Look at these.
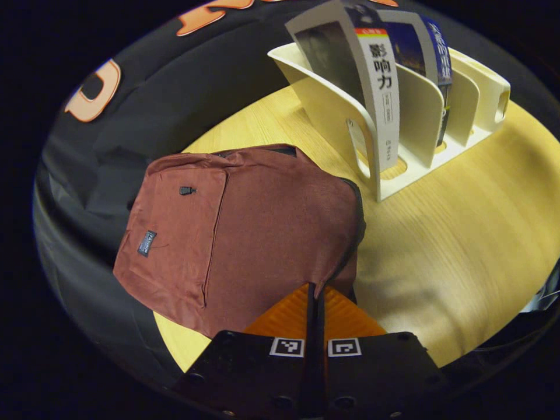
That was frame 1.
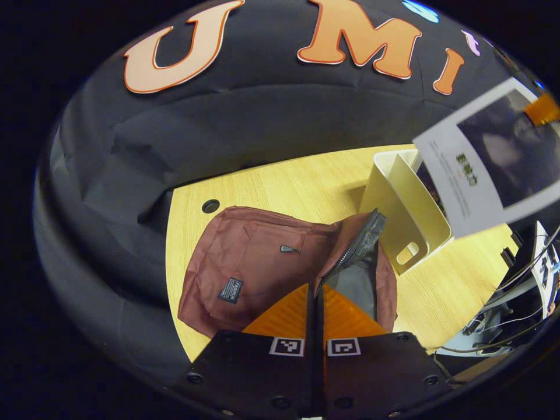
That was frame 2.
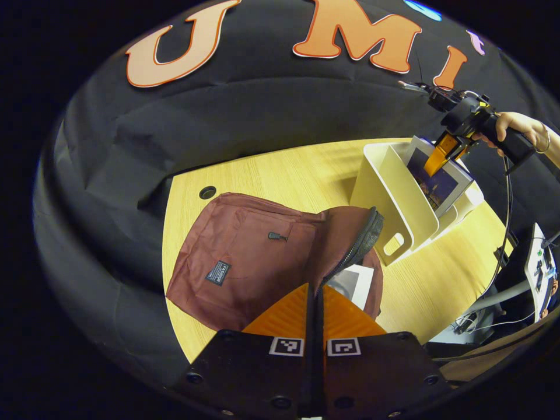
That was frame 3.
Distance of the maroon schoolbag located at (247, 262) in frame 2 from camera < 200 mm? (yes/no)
No
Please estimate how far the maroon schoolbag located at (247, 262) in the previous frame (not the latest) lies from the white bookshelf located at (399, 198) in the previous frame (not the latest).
The distance is about 306 mm.
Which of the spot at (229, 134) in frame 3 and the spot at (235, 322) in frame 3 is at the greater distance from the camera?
The spot at (229, 134) in frame 3 is the farther one.
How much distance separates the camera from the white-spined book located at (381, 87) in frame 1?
110 mm from the camera.
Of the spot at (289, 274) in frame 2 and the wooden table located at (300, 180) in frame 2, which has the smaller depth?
It looks like the spot at (289, 274) in frame 2 is nearer.
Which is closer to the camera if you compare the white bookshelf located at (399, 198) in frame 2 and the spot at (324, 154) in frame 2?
That's the white bookshelf located at (399, 198) in frame 2.
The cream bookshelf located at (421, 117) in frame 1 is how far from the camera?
I'd estimate 136 mm.
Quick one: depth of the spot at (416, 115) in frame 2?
Maybe 462 mm.
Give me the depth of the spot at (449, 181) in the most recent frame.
Looks like 243 mm.
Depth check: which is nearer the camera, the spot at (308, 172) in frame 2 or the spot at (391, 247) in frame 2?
The spot at (391, 247) in frame 2 is closest.
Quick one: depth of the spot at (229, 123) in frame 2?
Roughly 421 mm from the viewpoint.
